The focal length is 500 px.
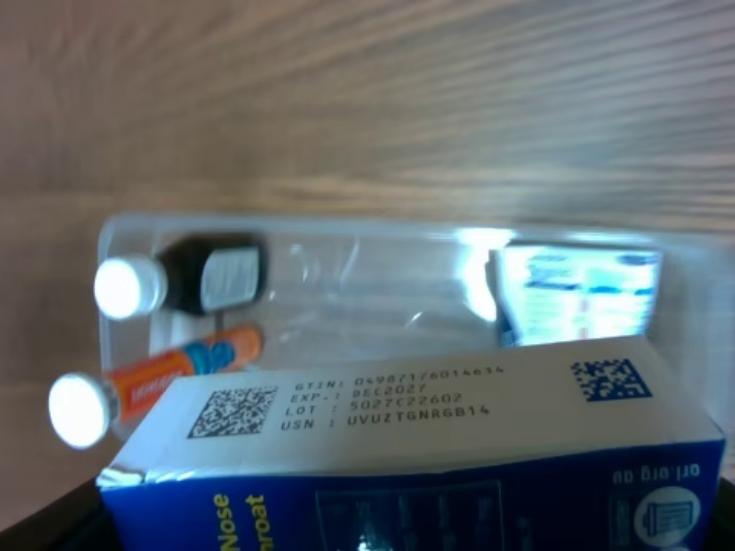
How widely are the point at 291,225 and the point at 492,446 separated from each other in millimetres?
311

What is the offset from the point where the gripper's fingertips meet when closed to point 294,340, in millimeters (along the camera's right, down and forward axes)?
(-60, 13, 273)

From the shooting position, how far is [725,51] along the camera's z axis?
0.842 ft

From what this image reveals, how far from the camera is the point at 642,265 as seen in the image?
0.218 meters

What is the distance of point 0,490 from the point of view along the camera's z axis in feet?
1.608

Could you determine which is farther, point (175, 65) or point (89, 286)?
point (89, 286)

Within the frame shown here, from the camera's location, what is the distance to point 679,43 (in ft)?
0.866

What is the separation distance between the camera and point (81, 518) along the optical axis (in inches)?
2.50

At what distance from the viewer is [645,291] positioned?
0.717 ft

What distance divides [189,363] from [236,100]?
0.613 feet

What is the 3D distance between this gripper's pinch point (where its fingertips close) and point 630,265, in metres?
0.173

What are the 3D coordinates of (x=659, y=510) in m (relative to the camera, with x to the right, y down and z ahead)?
(0.036, 0.029, 0.059)

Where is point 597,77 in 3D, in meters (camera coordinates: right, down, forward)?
(0.136, -0.117, 0.280)

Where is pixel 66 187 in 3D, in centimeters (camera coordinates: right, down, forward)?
(-24.4, -7.2, 42.3)

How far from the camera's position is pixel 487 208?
0.310 metres

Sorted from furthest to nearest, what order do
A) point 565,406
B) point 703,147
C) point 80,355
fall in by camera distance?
point 80,355 → point 703,147 → point 565,406

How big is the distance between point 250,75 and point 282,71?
1.00 inches

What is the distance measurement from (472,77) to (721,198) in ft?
0.534

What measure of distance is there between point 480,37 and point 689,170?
0.148 m

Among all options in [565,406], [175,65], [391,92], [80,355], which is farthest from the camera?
[80,355]

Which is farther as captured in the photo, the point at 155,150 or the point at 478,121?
the point at 155,150

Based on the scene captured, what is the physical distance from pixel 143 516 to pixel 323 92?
31.4 centimetres

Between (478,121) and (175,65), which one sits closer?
(478,121)

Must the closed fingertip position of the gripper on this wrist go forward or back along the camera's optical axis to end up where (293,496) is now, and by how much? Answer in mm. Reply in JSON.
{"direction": "back", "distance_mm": 32}

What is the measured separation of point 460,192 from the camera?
1.034 feet

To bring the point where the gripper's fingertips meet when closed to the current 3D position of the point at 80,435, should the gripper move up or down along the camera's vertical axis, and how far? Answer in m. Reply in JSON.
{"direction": "down", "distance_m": 0.044}

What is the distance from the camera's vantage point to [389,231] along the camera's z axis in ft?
1.095
